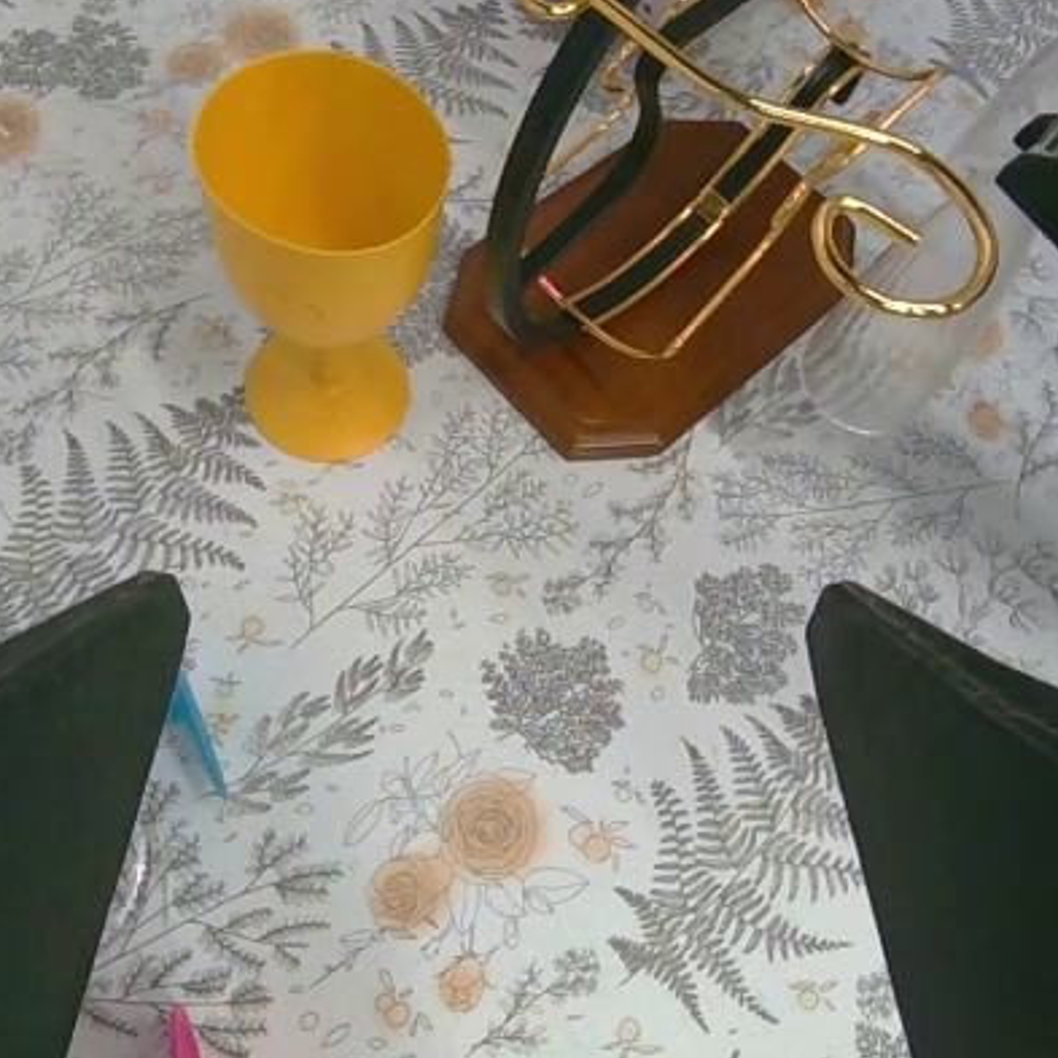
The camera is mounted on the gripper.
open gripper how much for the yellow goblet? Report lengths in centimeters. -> About 7.2 centimeters across.
